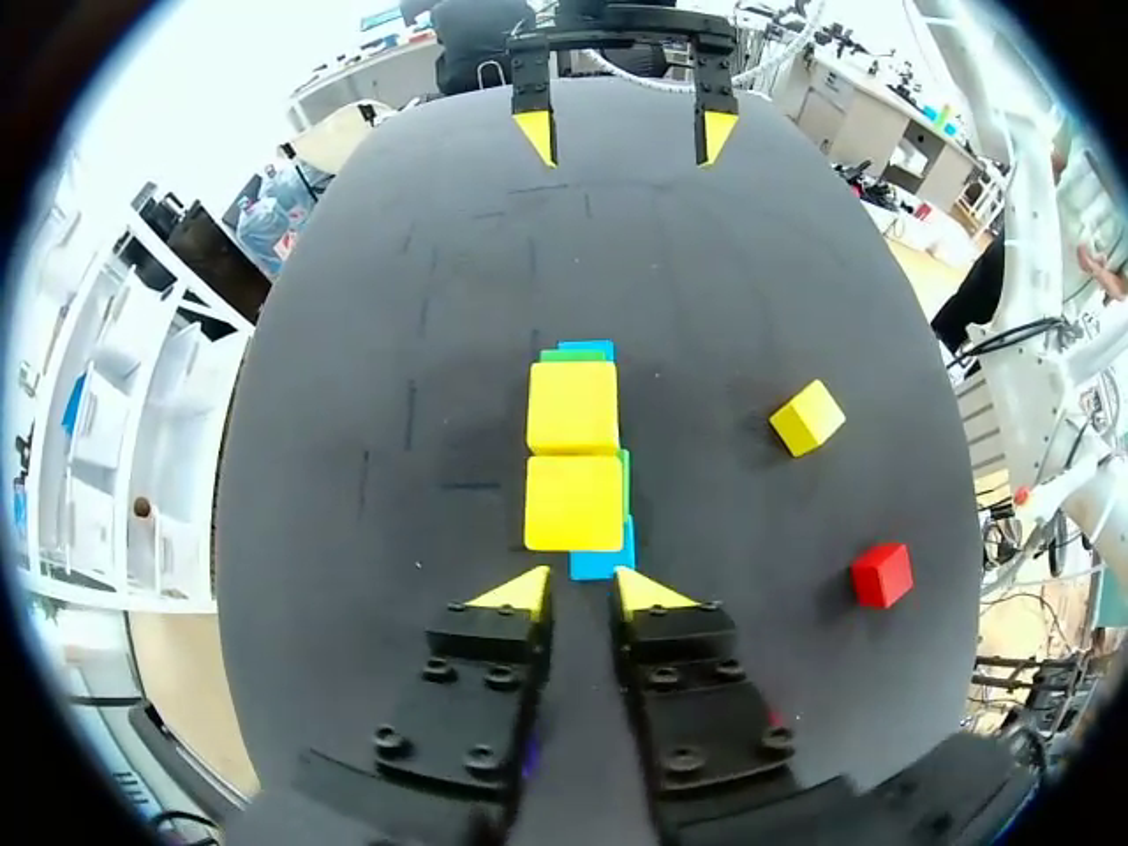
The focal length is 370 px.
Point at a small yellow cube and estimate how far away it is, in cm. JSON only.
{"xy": [573, 395], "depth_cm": 12.7}
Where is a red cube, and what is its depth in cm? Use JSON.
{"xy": [883, 571], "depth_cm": 15.0}
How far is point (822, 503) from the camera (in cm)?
19.5
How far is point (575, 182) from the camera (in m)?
0.29
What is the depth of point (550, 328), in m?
0.24
